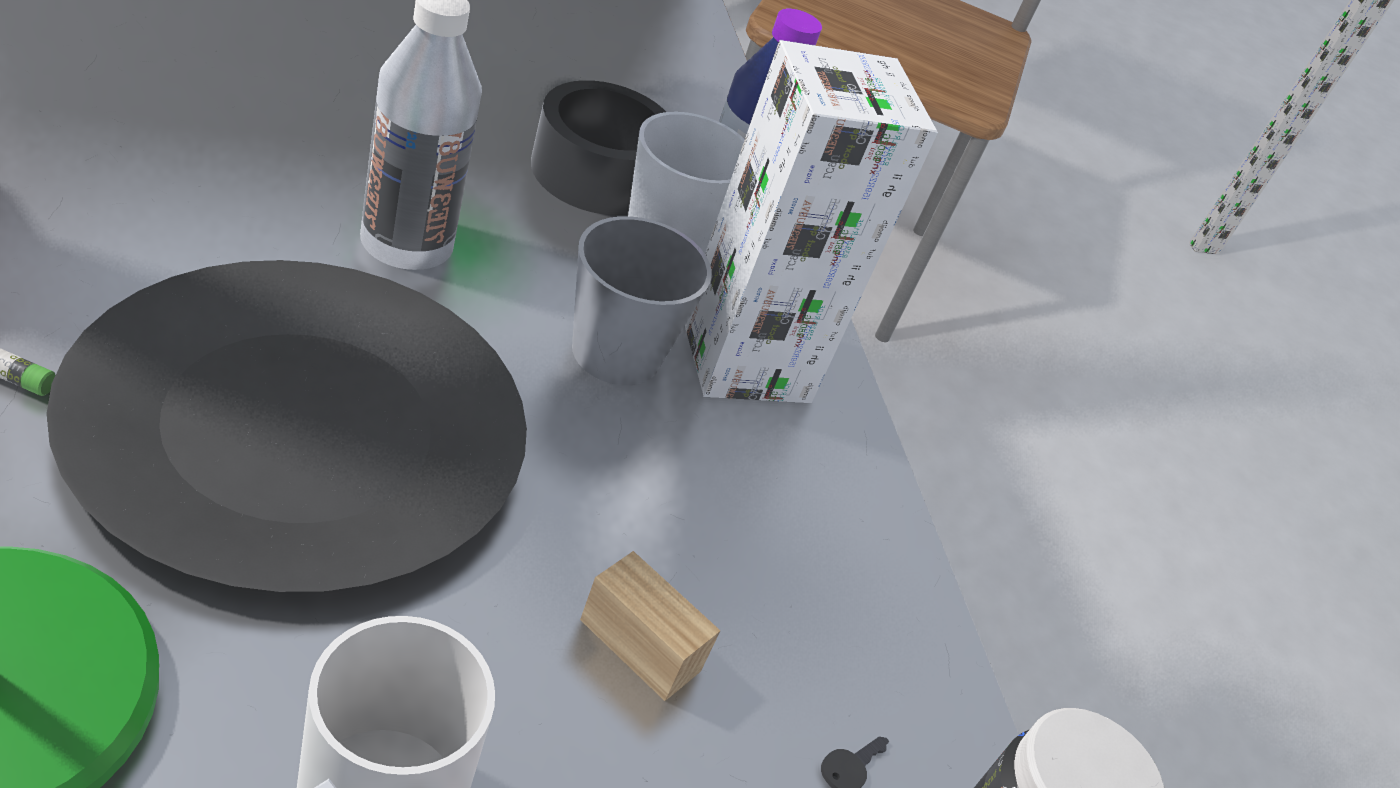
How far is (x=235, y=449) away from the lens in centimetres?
67.1

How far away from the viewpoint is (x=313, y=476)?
0.673 meters

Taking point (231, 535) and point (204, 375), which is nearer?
point (231, 535)

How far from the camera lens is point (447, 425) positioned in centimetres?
72.0

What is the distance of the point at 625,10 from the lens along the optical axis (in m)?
1.141

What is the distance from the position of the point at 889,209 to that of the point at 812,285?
0.212 ft

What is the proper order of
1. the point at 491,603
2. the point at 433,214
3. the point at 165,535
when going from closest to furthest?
the point at 165,535 → the point at 491,603 → the point at 433,214

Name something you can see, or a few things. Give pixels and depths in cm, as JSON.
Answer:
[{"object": "plate", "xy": [286, 426], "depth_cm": 69.2}]

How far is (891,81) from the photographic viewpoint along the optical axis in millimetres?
717

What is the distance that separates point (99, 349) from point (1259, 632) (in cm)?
183.6

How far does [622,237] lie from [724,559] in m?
0.212

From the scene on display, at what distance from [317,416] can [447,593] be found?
0.132 m

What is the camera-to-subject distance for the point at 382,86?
0.742 meters

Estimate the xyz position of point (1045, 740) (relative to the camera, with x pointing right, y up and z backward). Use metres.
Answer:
(0.133, -0.133, -0.496)

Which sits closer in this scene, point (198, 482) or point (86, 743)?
point (86, 743)

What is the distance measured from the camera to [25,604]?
0.562 metres

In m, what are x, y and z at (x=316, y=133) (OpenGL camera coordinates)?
(-0.265, 0.180, -0.890)

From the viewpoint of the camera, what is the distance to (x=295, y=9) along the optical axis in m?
0.996
